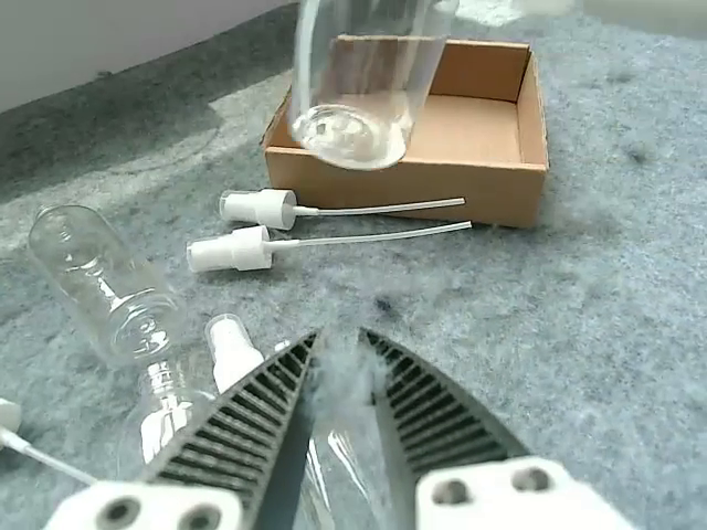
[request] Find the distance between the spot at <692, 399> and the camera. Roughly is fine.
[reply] Roughly 8in.
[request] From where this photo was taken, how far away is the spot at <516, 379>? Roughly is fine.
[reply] I'd say 9in.
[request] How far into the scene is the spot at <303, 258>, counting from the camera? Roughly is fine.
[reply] Its depth is about 11in.
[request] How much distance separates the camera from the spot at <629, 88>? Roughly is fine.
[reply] Depth: 15in.
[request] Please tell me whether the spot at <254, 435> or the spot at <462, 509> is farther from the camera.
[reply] The spot at <254, 435> is the farther one.
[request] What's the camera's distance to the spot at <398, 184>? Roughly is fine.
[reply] Somewhere near 11in.
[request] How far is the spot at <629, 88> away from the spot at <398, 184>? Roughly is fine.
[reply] Roughly 10in.
